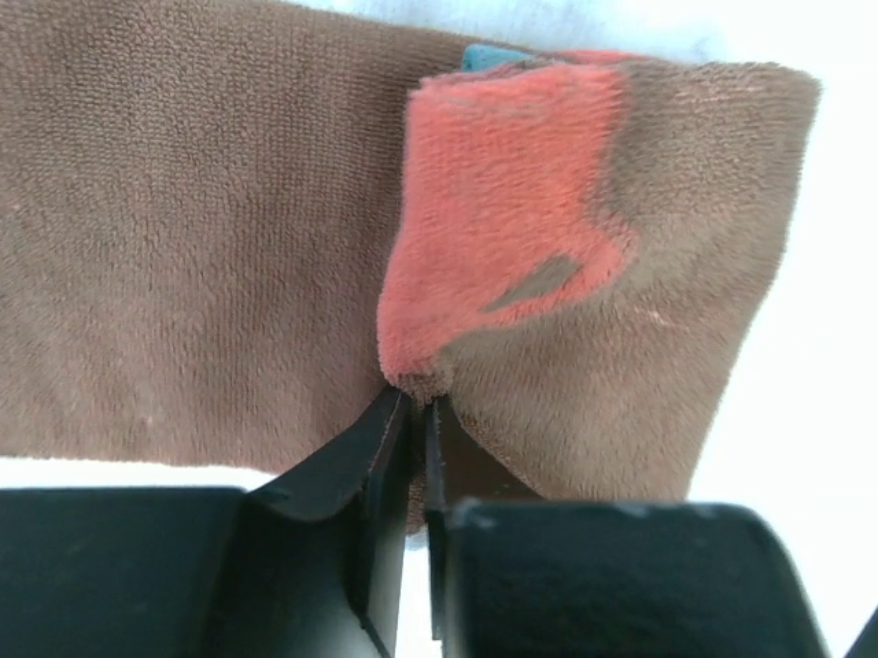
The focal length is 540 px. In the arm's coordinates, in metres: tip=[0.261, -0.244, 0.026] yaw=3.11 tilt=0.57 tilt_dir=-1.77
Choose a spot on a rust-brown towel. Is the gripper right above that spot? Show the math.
Rust-brown towel: at (202, 150)
Spot straight below the gripper: (415, 377)
Error right in the image ≈ -0.053 m
Error up in the image ≈ 0.065 m
Image right, in the arm's axes = (cos(yaw), sin(yaw)) = (cos(3.11), sin(3.11)) = (-1.000, 0.032)
Image up, in the arm's axes = (-sin(yaw), cos(yaw)) = (-0.032, -1.000)
Move = error right × image right + error up × image up = -0.053 × (-1.000, 0.032) + 0.065 × (-0.032, -1.000) = (0.051, -0.067) m
New position = tip + move = (0.261, -0.244) + (0.051, -0.067) = (0.312, -0.311) m
Distance to move = √(0.051² + (-0.067)²) = 0.084 m
Lined up (within 0.02 m)? 0.084 ≥ 0.02, so no
